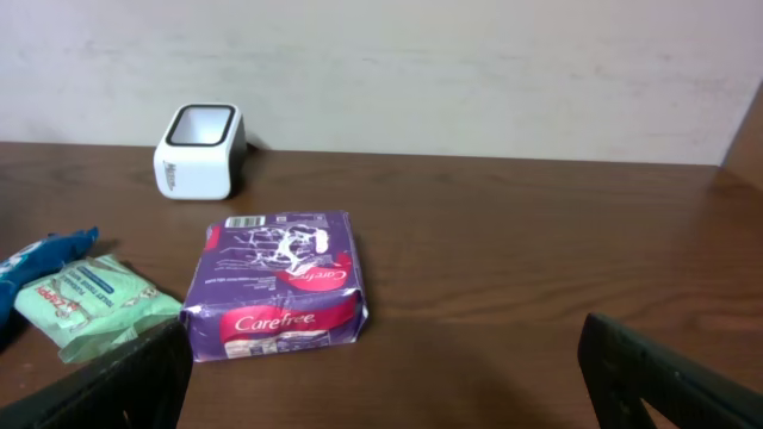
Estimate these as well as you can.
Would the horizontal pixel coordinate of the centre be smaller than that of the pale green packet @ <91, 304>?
no
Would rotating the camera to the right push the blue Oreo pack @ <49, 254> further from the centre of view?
yes
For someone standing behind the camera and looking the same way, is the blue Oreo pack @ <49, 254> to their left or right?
left
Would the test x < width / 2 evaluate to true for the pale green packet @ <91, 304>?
yes
